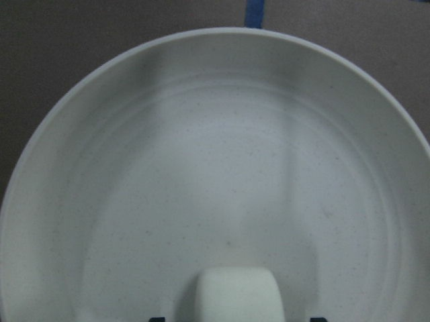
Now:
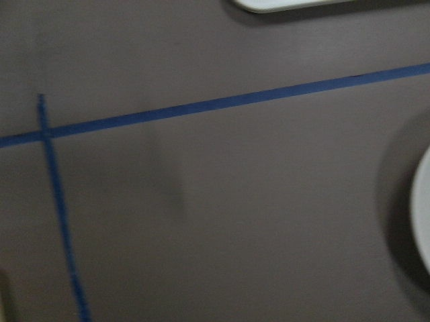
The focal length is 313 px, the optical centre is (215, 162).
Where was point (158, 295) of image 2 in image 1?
out of view
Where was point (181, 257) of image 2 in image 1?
out of view
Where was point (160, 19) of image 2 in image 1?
out of view
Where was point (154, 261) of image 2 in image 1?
out of view
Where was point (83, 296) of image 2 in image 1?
out of view
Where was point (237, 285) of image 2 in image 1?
out of view
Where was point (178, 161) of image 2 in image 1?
out of view
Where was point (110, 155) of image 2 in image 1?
out of view
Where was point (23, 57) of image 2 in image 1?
out of view
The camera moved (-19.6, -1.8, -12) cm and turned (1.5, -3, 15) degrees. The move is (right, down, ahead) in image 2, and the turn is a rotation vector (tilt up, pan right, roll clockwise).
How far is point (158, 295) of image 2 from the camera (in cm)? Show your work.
Match in image 1: out of view, so can't triangulate
Estimated depth ~ 28.8 cm
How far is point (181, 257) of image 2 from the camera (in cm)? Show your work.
Match in image 1: out of view, so can't triangulate
Estimated depth ~ 29.0 cm
